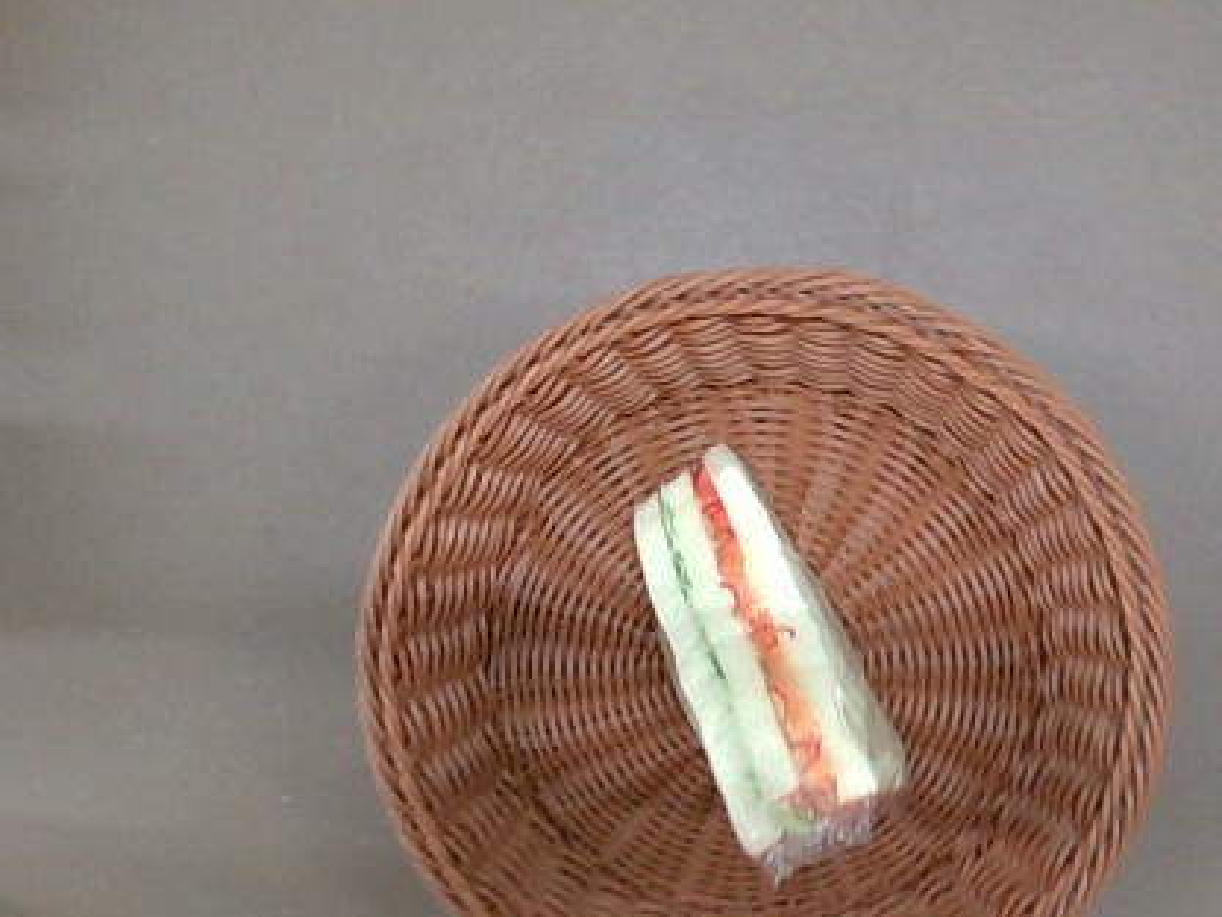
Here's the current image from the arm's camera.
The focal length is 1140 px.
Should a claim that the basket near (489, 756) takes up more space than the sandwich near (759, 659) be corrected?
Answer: no
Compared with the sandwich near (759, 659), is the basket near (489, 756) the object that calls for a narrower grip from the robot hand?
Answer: no
